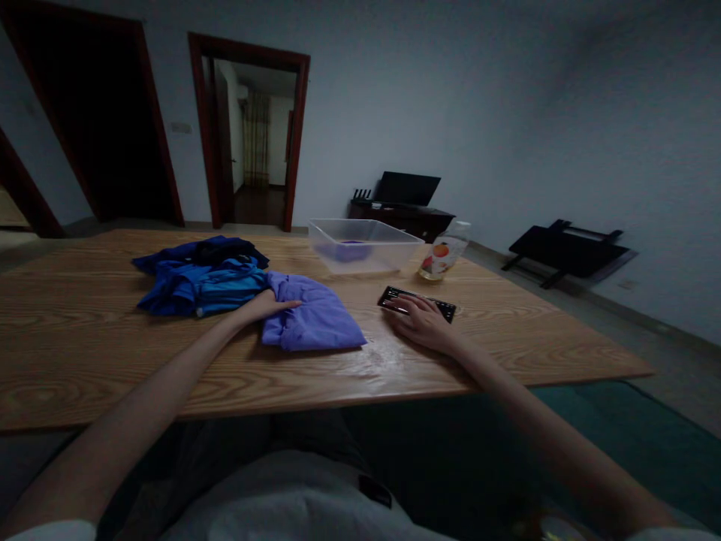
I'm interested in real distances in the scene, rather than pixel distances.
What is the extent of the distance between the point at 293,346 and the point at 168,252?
405mm

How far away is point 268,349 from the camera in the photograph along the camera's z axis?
383 millimetres

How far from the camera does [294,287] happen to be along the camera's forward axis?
0.49 meters

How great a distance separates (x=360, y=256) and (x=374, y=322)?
0.39 m

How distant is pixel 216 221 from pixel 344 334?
9.329ft

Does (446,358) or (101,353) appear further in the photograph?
(446,358)

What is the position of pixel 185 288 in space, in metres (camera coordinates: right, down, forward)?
(-0.333, 0.045, 0.386)

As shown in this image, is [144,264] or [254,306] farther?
[144,264]

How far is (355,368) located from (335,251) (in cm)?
38.3

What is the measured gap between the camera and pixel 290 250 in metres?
0.78

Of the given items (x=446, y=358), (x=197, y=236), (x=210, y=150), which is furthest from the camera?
(x=210, y=150)

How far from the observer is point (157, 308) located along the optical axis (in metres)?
0.38

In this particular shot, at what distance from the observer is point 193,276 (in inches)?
15.69

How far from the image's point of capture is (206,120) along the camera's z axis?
187.5 cm

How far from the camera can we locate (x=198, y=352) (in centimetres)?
29.4

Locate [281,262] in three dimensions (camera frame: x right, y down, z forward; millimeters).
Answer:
(-247, -35, 692)

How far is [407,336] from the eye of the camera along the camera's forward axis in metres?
0.48

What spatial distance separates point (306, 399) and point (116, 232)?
1.02 m

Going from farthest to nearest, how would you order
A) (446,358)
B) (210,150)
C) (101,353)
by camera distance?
1. (210,150)
2. (446,358)
3. (101,353)

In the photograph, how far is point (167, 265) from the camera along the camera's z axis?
0.43m

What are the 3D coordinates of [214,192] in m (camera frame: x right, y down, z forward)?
(-1.630, -1.173, 2.309)

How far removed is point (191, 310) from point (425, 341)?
1.503 feet
